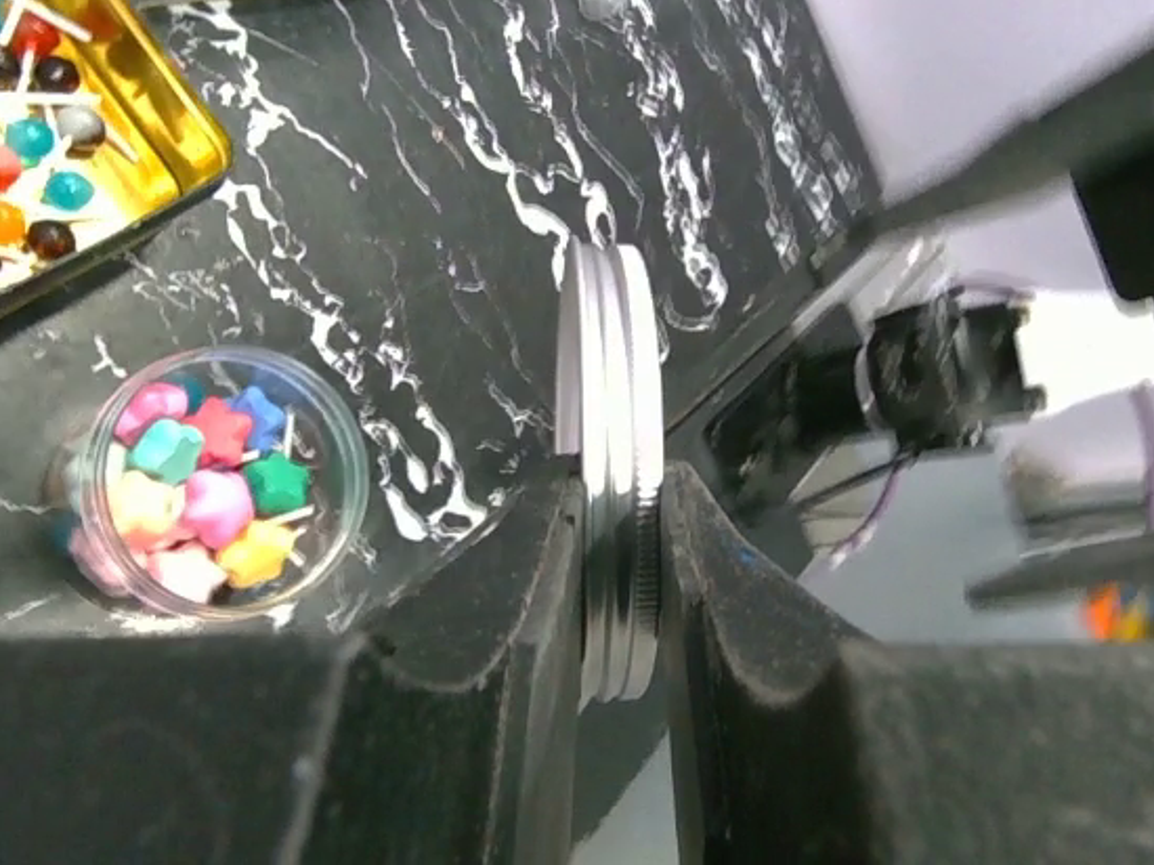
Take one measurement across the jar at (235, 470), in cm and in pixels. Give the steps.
Physical size ≈ 9.0 cm
Edges: (109, 597), (324, 382)
Apparent size = sqrt((324 - 109)^2 + (597 - 382)^2) = 304 px
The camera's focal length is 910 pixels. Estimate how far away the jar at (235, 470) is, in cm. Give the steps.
Distance from the camera = focal length * physical size / apparent size = 910 * 9.0 / 304 = 26.9 cm
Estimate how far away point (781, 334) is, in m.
0.608
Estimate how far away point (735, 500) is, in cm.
53.2
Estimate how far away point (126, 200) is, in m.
0.314
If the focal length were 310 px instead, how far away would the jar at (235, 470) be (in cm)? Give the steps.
Distance from the camera = focal length * physical size / apparent size = 310 * 9.0 / 304 = 9.2 cm
